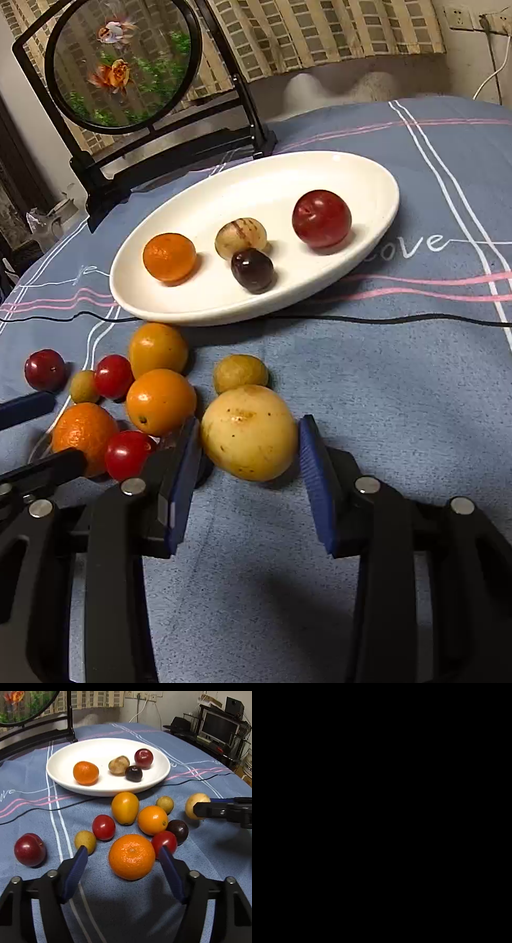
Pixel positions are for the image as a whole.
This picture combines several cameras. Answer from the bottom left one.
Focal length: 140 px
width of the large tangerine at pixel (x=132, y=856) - 4.5 cm
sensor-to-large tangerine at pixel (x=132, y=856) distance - 11.4 cm
